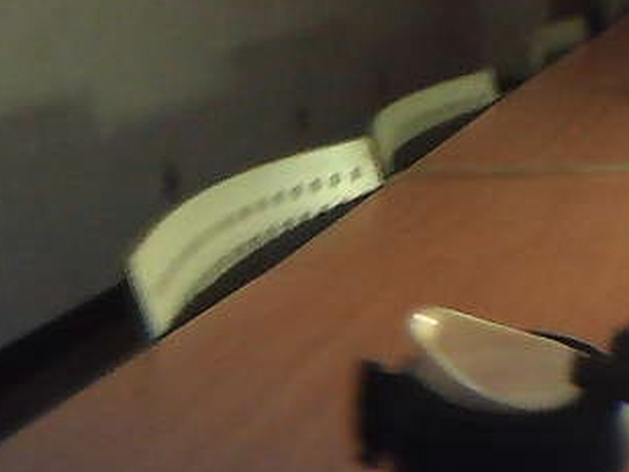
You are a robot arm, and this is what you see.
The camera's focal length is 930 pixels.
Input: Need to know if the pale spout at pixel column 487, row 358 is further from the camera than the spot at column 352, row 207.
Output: No
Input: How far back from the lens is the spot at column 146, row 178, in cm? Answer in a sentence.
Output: Relative to the camera, the spot at column 146, row 178 sits at a depth of 332.1 cm.
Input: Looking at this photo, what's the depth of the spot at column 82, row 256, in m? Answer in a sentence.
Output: From the lens, the spot at column 82, row 256 is about 3.078 m away.
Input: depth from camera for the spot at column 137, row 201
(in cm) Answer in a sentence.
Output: From the lens, the spot at column 137, row 201 is about 328.4 cm away.
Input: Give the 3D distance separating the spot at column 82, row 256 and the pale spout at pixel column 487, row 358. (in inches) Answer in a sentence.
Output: The real-world distance between the spot at column 82, row 256 and the pale spout at pixel column 487, row 358 is approximately 116.7 in.
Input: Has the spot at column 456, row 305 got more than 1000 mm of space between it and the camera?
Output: No
